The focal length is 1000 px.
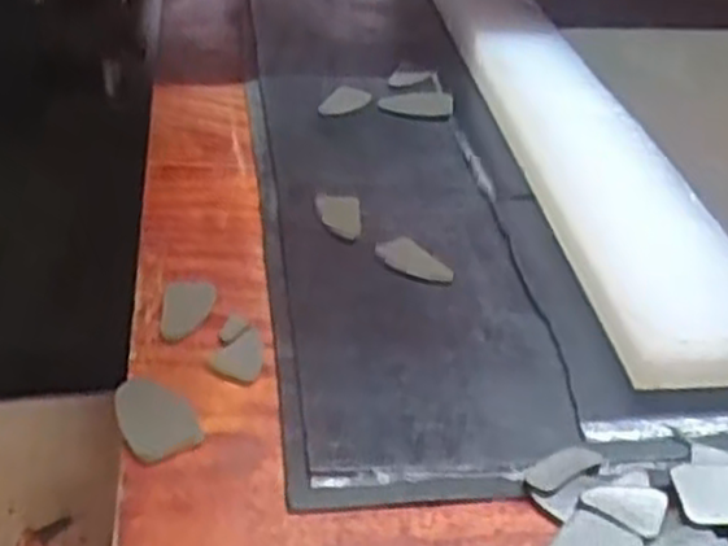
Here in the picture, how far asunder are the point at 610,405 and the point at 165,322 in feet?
0.664

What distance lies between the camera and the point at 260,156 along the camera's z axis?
606 mm

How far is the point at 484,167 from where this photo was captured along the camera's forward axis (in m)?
0.590

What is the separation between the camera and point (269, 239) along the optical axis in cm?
52.5

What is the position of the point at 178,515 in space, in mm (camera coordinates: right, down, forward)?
(-68, 89, 374)

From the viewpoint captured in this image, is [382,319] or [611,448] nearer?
[611,448]

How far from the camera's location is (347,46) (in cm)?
76.8

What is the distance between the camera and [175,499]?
1.246ft

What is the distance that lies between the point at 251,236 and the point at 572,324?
175 mm

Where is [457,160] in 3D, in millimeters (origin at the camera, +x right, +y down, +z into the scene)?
(57, -69, 609)

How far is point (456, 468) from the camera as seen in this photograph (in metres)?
0.394

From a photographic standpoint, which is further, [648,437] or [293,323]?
[293,323]

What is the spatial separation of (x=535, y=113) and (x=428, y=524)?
1.065 ft

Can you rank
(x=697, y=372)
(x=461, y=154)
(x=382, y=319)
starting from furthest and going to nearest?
(x=461, y=154), (x=382, y=319), (x=697, y=372)

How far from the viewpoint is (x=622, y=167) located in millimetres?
549

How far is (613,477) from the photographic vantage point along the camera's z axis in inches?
15.48

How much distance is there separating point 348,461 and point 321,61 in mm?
446

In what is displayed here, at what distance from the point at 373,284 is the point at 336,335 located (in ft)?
0.152

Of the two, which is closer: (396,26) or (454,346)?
(454,346)

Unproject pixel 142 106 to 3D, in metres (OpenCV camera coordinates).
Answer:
(-0.157, -0.118, 0.708)

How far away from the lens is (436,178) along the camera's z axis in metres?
0.590

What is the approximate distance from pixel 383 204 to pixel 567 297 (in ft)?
0.400

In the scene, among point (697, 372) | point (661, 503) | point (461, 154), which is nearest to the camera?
point (661, 503)
